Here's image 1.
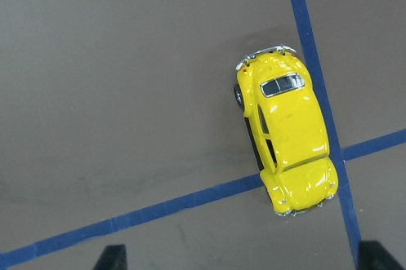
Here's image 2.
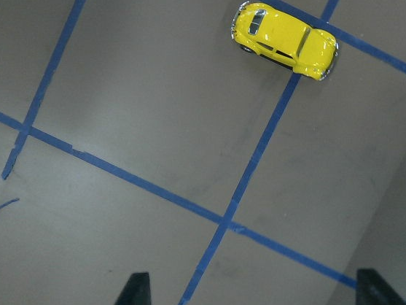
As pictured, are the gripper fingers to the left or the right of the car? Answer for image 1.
left

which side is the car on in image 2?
right

